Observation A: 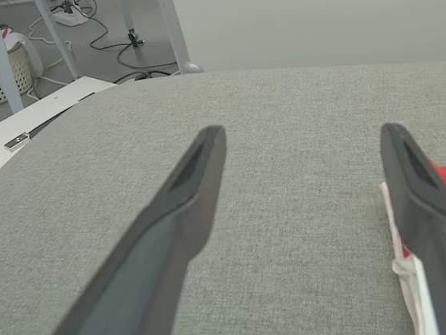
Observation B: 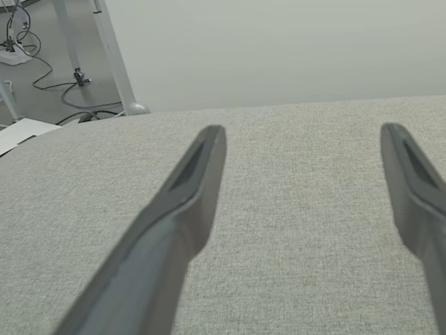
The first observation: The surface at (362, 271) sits 20.5 cm from the camera.
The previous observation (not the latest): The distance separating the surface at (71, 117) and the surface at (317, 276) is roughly 32.3 cm.
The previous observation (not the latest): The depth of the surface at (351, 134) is 28.4 cm.
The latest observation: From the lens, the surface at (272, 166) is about 33.1 cm away.
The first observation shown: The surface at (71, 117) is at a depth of 43.2 cm.
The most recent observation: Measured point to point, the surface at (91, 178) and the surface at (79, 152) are 6.1 cm apart.
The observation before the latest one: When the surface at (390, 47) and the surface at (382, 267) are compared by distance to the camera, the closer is the surface at (382, 267).
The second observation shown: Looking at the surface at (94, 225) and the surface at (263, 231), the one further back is the surface at (94, 225).
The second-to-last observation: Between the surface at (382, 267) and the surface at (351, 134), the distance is 11.3 cm.
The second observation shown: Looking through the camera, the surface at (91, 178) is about 37.4 cm away.
